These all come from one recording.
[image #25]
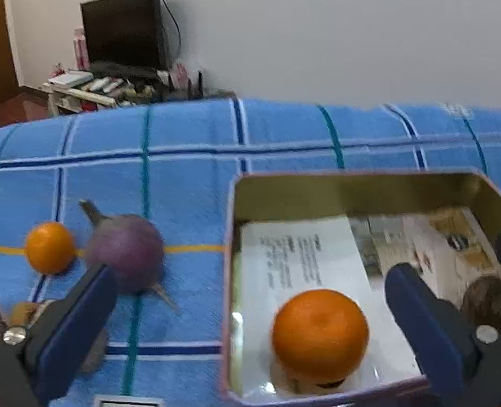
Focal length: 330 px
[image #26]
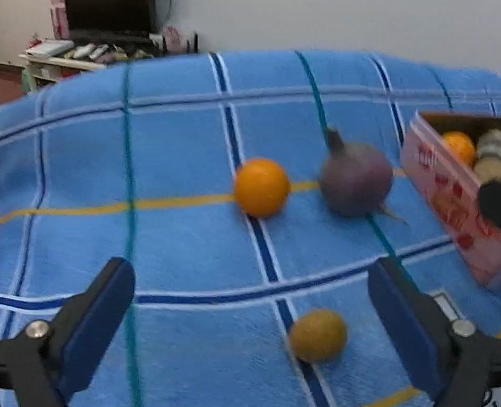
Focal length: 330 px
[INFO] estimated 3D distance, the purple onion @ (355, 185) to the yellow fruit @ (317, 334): 94 mm.
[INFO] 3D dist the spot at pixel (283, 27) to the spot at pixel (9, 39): 2874 mm.
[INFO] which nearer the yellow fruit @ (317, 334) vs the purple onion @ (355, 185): The yellow fruit.
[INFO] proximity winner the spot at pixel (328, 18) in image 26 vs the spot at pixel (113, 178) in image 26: The spot at pixel (113, 178) in image 26.
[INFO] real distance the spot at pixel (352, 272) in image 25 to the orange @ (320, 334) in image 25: 80 mm.
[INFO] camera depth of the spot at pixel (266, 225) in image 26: 205 mm.
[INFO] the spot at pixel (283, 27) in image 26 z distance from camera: 1237 mm.
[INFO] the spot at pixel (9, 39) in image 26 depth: 2256 mm.
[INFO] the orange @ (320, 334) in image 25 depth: 132 mm.
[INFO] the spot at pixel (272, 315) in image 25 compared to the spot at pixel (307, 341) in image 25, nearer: The spot at pixel (307, 341) in image 25.
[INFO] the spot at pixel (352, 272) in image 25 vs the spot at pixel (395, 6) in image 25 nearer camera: The spot at pixel (352, 272) in image 25.
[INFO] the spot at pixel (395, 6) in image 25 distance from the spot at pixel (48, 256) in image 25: 1198 mm.
